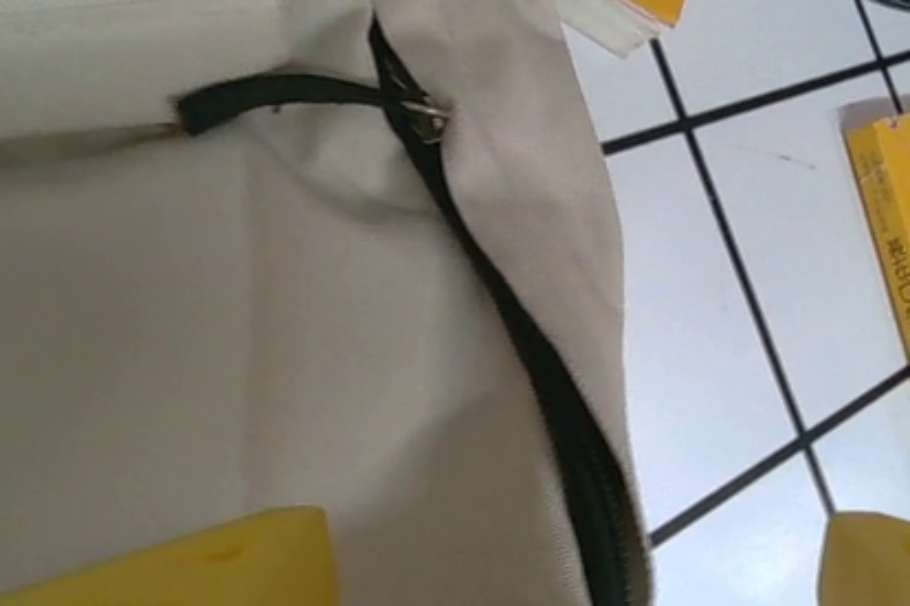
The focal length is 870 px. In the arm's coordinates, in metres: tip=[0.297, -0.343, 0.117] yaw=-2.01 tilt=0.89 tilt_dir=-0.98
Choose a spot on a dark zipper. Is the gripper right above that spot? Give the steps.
Dark zipper: at (530, 339)
Where the gripper would land: (303, 513)
Error right in the picture ≈ 0.043 m
Error up in the picture ≈ 0.038 m
Picture right, in the arm's axes = (cos(yaw), sin(yaw)) = (cos(-2.01), sin(-2.01)) = (-0.425, -0.905)
Picture up, in the arm's axes = (-sin(yaw), cos(yaw)) = (0.905, -0.425)
Move = error right * picture right + error up * picture up = 0.043 * (-0.425, -0.905) + 0.038 * (0.905, -0.425) = (0.016, -0.055) m
New position = tip + move = (0.297, -0.343) + (0.016, -0.055) = (0.313, -0.398) m
Length of the move = sqrt(0.016^2 + (-0.055)^2) = 0.057 m
Lined up (within 0.02 m)? 0.057 >= 0.02, so no
